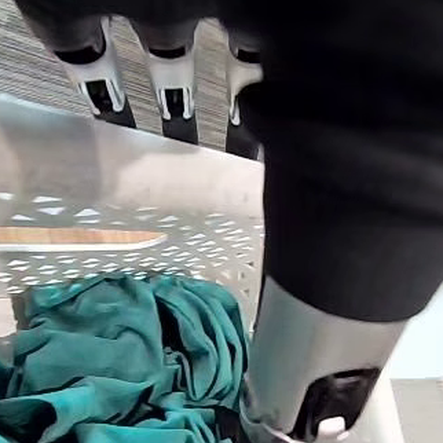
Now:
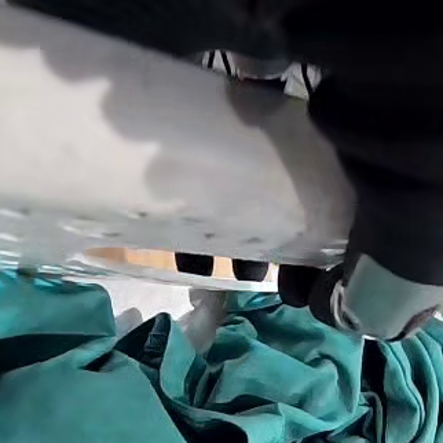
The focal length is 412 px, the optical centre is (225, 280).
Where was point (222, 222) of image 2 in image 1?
moved
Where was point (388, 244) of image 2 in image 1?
on the gripper
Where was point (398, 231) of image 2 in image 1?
on the gripper
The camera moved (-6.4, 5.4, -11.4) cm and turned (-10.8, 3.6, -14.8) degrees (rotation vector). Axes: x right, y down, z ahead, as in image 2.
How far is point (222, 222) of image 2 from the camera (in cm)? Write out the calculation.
In image 1: it moved, so can't triangulate
Depth: about 7.5 cm
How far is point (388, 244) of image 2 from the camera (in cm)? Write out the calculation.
In image 1: it moves with the camera, so can't triangulate
Depth: about 6.6 cm
